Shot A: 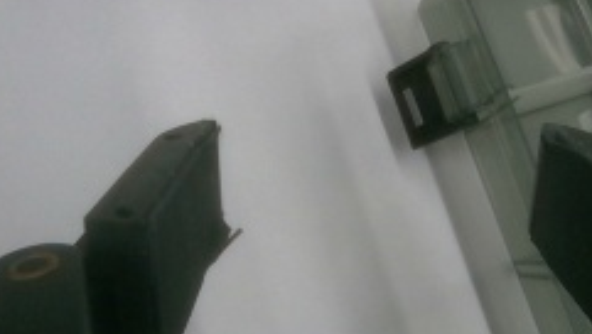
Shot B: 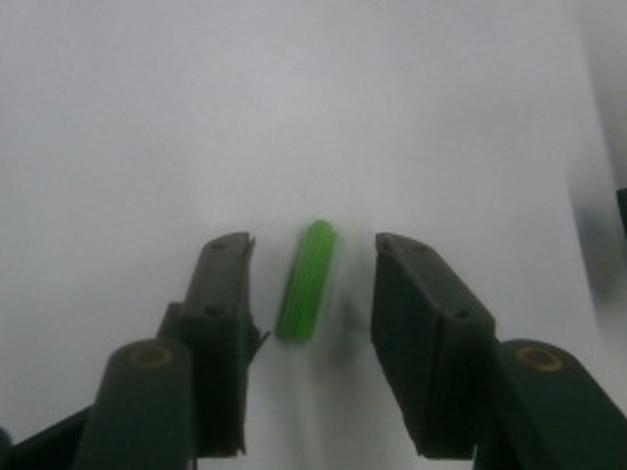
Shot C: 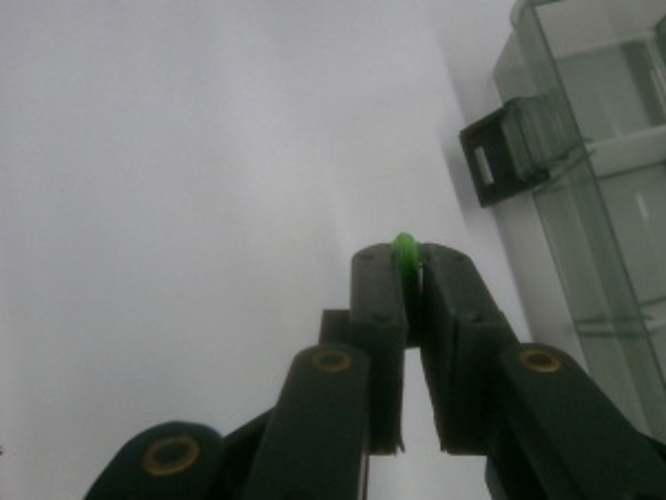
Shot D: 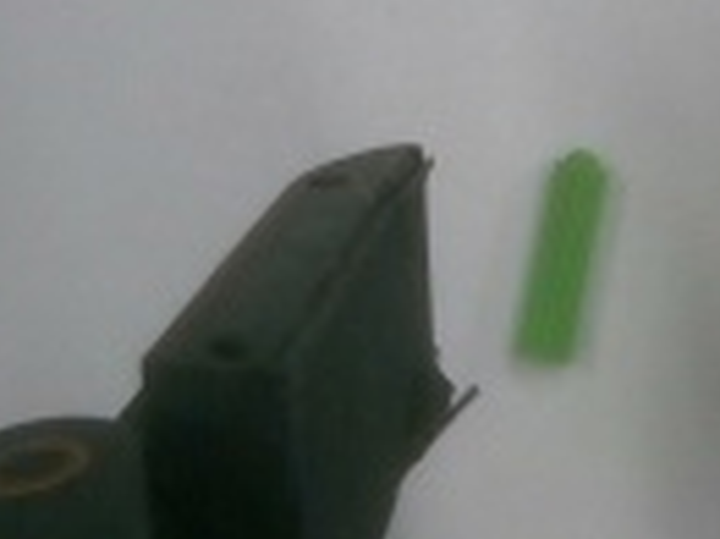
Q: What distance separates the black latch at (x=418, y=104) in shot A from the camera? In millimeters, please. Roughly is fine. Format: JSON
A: {"answer_mm": 166}
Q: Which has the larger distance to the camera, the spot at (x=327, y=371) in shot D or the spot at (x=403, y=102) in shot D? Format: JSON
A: {"answer": "spot at (x=403, y=102) in shot D"}
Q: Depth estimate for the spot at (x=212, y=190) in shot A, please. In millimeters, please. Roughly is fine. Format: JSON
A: {"answer_mm": 94}
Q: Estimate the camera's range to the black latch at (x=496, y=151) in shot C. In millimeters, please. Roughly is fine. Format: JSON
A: {"answer_mm": 147}
